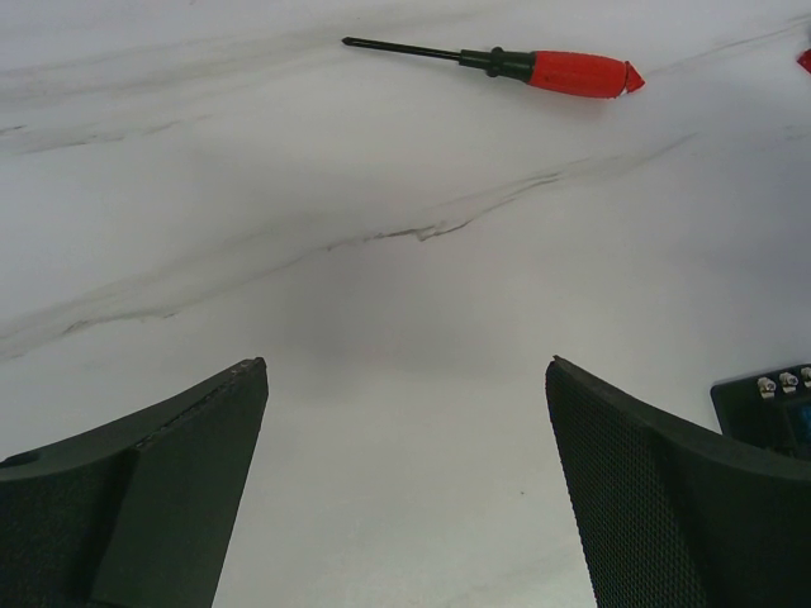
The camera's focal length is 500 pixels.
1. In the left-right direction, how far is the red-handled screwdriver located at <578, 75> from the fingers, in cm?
That's 10.6 centimetres to the right.
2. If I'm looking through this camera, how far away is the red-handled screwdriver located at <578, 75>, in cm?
It's about 28.4 centimetres away.
